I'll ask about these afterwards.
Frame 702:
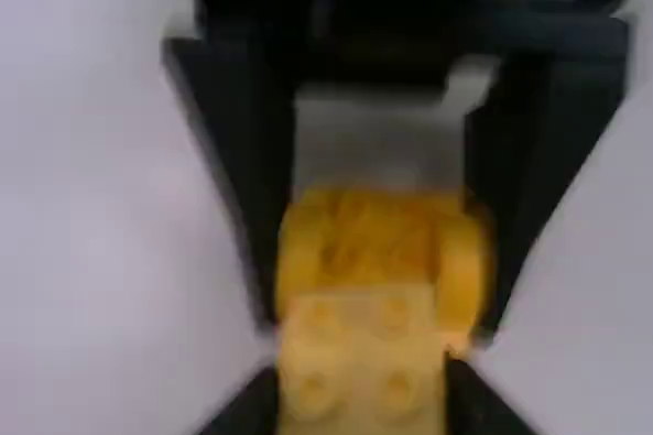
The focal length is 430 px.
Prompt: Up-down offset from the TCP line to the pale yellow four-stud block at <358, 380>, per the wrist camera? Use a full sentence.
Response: Seen from the wrist camera, the pale yellow four-stud block at <358, 380> sits off the gripper axis vertically, at 0.7 cm up.

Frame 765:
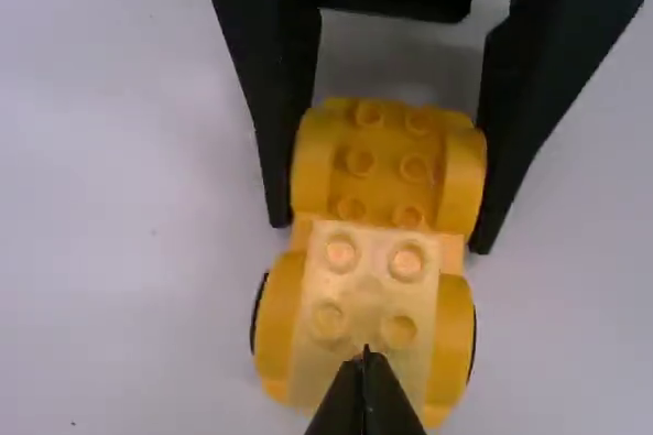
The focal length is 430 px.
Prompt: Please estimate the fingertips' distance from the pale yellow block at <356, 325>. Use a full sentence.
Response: The distance from the fingertips to the pale yellow block at <356, 325> is 1.3 cm.

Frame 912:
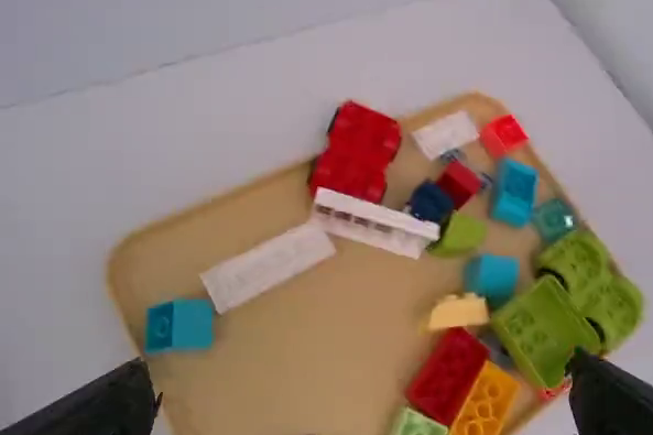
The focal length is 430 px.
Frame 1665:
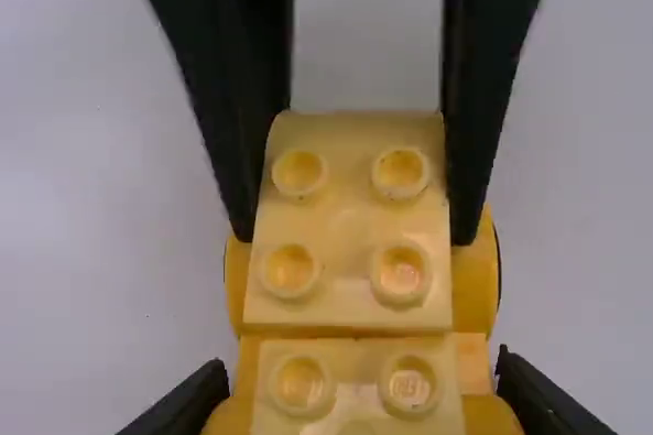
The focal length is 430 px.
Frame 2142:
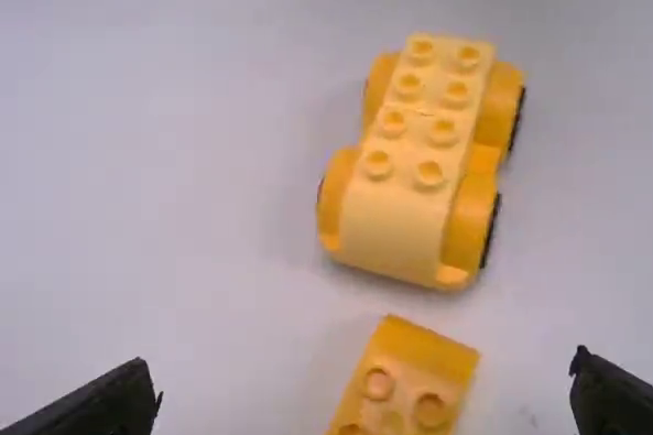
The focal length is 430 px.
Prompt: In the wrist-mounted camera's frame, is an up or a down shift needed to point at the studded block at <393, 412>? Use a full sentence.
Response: In the wrist camera frame, the gripper points at the studded block at <393, 412> by going down.

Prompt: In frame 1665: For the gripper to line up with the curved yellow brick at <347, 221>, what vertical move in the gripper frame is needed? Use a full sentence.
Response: The gripper's vertical error to the curved yellow brick at <347, 221>, expressed in its own frame, is 4.2 cm up.

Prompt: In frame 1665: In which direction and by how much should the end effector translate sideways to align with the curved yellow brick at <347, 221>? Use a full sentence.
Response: The lateral shift required before the jaws line up with the curved yellow brick at <347, 221> is 0.3 cm left.

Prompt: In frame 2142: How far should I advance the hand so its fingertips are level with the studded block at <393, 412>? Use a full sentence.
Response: Along where the gripper points, the separation between its tips and the studded block at <393, 412> is 1.5 cm.

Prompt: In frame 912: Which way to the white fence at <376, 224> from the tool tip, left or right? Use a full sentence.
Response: To bring the tool in line with the white fence at <376, 224>, nudge it right.

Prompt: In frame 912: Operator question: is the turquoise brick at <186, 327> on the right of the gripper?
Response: No.

